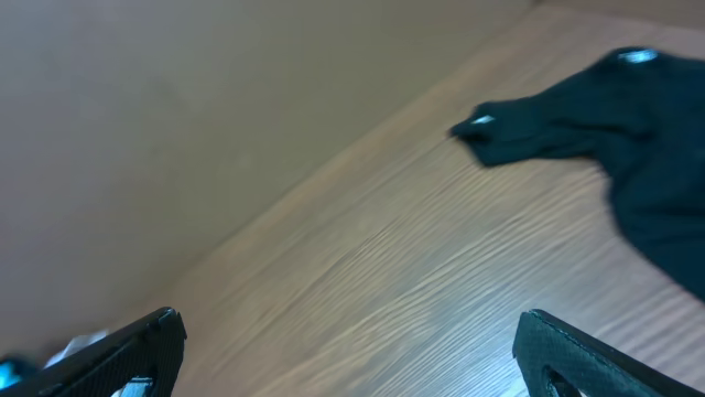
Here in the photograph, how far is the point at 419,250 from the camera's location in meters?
0.517

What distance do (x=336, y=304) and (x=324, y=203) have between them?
22.2 cm

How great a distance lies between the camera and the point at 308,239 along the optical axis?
660 millimetres

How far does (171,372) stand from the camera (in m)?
0.090

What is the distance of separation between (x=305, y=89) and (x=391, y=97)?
0.184m

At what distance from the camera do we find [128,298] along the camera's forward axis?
2.607ft

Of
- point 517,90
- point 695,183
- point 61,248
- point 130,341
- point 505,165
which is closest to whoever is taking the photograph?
point 130,341

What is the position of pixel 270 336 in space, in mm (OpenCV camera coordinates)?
(-126, 223, 569)

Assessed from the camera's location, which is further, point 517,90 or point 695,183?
point 517,90

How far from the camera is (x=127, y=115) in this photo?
585 mm

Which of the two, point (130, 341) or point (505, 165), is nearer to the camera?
point (130, 341)

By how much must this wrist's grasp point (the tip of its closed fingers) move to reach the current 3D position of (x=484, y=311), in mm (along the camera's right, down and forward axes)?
(159, 100, 323)

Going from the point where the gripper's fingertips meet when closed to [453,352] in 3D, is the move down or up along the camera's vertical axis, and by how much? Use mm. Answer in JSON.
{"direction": "down", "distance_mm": 144}

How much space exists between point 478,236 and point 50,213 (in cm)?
72.2

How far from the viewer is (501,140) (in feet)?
1.707

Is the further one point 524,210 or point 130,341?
point 524,210

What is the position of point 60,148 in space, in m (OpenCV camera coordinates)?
(-0.471, -0.079, 0.576)

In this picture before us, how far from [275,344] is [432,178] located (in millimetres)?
363

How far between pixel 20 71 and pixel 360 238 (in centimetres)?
55.1

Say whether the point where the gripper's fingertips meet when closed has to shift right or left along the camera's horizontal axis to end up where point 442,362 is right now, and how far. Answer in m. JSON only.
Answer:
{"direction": "right", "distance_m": 0.107}

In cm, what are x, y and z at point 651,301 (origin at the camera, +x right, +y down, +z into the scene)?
(29.1, 10.1, 34.0)

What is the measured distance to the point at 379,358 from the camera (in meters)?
0.452

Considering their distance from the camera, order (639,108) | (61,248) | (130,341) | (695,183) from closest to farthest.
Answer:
(130,341)
(695,183)
(639,108)
(61,248)

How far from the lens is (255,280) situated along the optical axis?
0.671 m

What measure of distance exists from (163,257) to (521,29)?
0.873 metres

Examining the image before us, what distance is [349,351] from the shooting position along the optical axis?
481 millimetres

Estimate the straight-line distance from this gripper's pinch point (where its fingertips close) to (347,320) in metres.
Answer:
0.441
